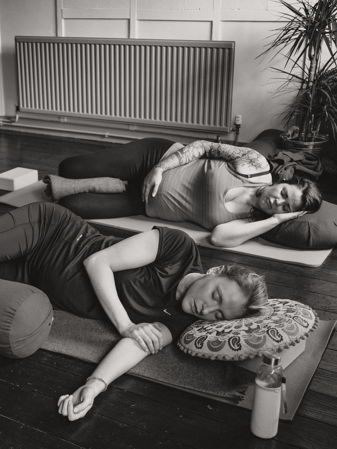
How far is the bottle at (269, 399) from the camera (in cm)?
164.0
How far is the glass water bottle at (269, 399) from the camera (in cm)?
164.0
